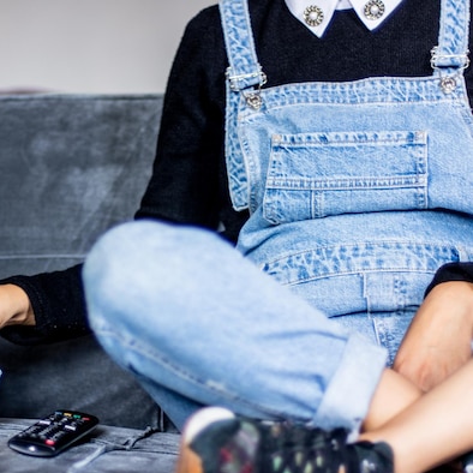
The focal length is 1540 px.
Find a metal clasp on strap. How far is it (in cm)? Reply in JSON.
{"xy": [449, 65], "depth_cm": 191.9}
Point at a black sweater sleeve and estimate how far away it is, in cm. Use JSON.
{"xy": [168, 185], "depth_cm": 209.1}
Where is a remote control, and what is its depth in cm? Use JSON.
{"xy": [53, 433], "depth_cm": 179.1}
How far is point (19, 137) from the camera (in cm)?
232.4
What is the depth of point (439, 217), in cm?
188.0
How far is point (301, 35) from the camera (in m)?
2.004
